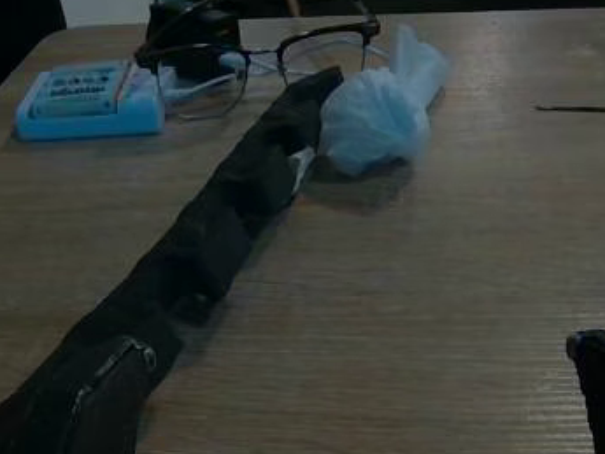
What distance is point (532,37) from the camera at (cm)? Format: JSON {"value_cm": 50.1}
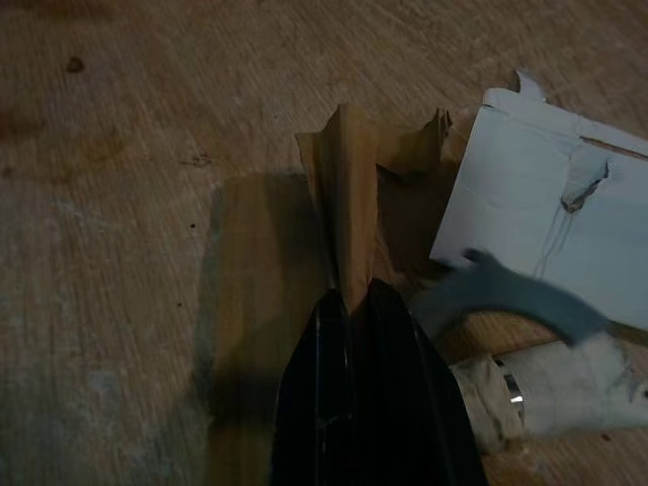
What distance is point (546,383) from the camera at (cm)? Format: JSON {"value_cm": 9.9}
